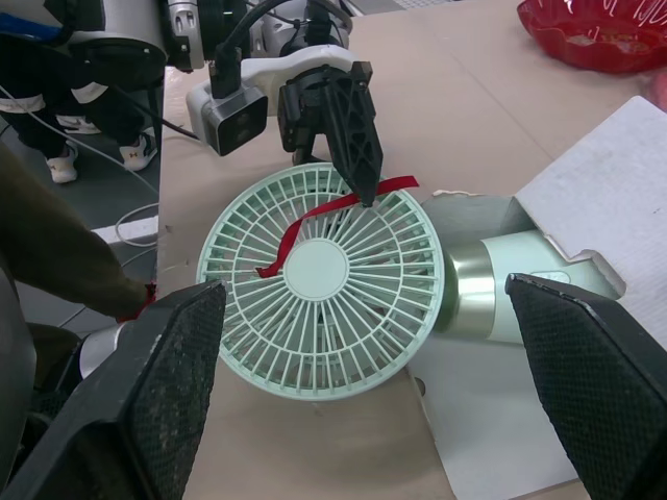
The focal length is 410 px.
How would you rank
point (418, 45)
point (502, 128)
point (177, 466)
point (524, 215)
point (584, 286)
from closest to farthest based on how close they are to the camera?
point (177, 466), point (584, 286), point (524, 215), point (502, 128), point (418, 45)

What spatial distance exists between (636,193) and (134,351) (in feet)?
0.793

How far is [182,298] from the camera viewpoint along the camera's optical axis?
7.9 cm

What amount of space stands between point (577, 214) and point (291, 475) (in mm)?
218

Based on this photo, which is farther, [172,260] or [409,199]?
[172,260]

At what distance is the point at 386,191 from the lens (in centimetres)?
24.8

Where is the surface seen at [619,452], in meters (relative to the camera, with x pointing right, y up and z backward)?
(0.044, -0.031, -0.063)

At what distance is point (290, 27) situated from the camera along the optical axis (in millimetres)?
271

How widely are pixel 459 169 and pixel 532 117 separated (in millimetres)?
130

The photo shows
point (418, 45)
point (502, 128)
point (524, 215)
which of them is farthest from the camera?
point (418, 45)

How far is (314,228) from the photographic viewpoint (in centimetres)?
24.7

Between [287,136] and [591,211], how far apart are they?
0.191m

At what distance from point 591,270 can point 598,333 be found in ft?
0.584

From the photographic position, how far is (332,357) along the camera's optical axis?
0.213 m

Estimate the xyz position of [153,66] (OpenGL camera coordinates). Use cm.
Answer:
(-12.9, 13.2, -29.0)

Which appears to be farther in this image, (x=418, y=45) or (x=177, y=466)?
(x=418, y=45)

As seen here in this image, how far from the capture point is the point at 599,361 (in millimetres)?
67

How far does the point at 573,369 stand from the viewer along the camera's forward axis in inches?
2.92

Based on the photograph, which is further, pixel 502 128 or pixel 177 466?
pixel 502 128

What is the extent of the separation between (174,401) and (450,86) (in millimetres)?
507

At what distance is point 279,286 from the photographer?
23.5cm

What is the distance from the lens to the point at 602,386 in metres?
0.066

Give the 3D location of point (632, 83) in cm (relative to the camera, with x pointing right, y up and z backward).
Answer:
(35.4, 19.9, -48.3)
